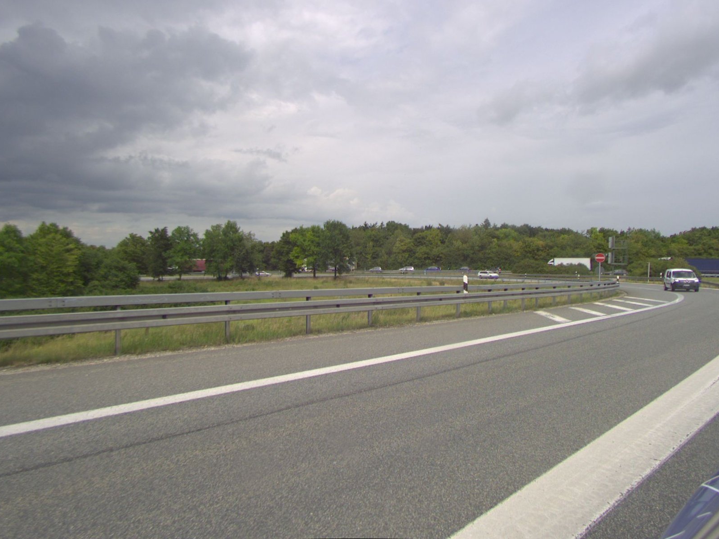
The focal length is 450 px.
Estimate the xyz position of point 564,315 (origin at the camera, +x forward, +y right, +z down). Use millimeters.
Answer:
(14076, 6466, 1406)

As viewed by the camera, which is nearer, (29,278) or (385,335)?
(385,335)

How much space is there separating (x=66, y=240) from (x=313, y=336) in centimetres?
5203

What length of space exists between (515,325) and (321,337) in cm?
529

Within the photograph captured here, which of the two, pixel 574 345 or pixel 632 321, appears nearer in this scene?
pixel 574 345

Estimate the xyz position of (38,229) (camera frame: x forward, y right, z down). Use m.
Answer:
(50.15, -36.14, -4.33)

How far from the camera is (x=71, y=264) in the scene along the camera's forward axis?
1826 inches

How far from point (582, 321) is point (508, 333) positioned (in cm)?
373

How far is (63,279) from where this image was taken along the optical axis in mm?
45885

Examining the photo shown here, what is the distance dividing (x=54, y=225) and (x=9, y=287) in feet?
33.8

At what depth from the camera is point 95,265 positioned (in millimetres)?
57170

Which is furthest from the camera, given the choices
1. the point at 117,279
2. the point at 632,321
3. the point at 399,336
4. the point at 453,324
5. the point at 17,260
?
the point at 117,279

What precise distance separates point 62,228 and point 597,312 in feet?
182

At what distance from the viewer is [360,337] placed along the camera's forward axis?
30.7ft

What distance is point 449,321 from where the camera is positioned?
1217 centimetres

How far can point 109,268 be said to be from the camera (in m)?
57.4

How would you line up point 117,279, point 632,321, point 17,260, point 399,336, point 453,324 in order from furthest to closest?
point 117,279, point 17,260, point 632,321, point 453,324, point 399,336

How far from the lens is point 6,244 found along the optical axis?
42246 mm

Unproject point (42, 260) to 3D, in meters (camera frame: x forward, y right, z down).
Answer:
(46.20, -32.76, -0.86)

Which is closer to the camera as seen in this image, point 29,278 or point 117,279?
point 29,278

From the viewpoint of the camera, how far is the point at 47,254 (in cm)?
4565

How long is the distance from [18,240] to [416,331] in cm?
4874

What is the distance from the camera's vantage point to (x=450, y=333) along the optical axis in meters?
10.0
